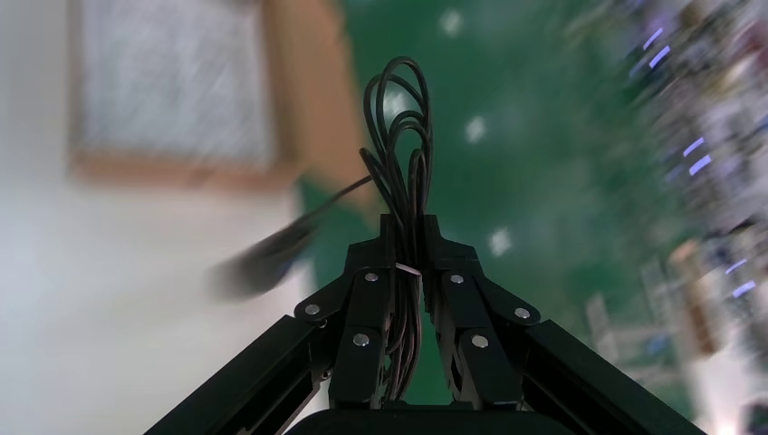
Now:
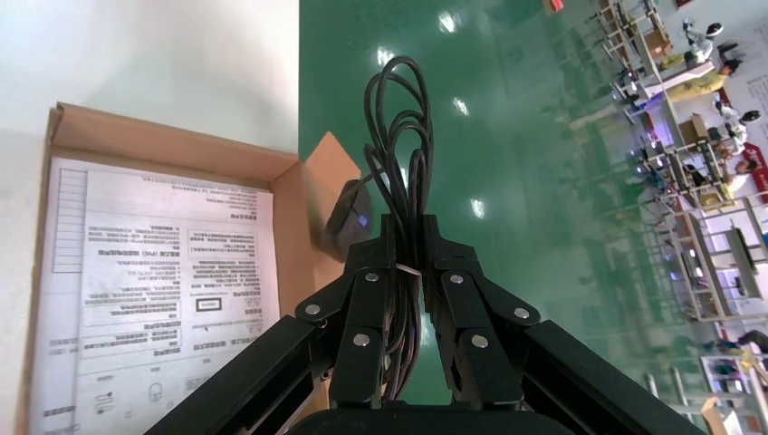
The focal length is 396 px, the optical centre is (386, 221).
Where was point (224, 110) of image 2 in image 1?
out of view
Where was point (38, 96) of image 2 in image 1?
out of view
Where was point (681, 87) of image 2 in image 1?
out of view
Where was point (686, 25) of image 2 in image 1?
out of view
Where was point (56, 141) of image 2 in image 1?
out of view
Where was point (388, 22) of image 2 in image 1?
out of view
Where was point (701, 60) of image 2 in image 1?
out of view
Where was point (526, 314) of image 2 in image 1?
on the gripper
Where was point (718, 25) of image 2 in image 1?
out of view
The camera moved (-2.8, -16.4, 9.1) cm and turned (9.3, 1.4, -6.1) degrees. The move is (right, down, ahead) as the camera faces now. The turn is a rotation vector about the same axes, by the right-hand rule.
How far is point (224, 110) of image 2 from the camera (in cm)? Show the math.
Match in image 1: out of view, so can't triangulate
Depth ≈ 35.1 cm
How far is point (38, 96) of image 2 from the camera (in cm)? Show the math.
Match in image 1: out of view, so can't triangulate
Depth ≈ 26.4 cm
